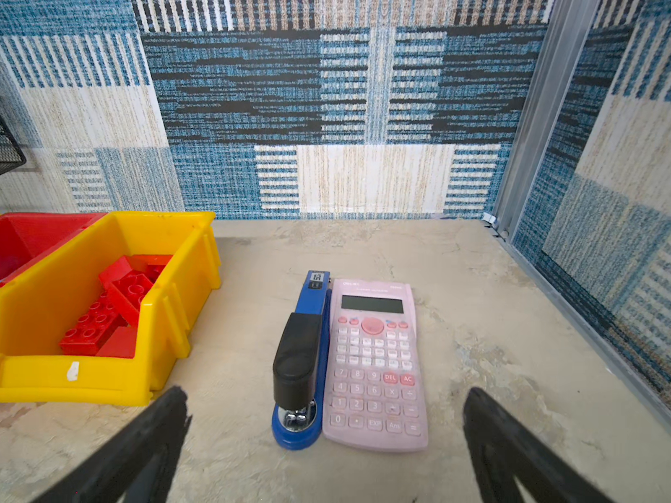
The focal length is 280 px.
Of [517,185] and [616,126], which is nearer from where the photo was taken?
[616,126]

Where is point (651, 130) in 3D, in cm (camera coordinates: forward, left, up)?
(28.5, -30.6, 11.0)

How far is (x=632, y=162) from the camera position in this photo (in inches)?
11.98

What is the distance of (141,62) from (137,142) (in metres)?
0.112

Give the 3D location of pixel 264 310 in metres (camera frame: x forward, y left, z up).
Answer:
(0.303, 0.076, -0.059)

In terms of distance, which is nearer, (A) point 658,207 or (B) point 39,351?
(B) point 39,351

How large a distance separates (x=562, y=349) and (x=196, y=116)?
0.538 m

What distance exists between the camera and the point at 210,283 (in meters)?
0.315

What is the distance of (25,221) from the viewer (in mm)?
305

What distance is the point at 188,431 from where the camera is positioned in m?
0.204

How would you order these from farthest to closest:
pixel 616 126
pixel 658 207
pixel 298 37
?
pixel 298 37 → pixel 616 126 → pixel 658 207

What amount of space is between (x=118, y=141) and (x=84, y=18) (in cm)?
15.2

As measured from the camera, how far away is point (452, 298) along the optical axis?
32.2 centimetres

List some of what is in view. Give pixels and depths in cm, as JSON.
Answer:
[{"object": "pink calculator", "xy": [374, 366], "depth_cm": 23.4}, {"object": "red legos", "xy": [111, 314], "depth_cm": 26.4}, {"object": "blue stapler", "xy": [302, 361], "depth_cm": 18.3}]

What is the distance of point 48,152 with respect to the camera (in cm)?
45.5

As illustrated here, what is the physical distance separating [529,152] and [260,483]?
1.676 ft

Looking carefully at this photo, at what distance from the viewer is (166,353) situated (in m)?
0.227

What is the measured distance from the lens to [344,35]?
38.4cm
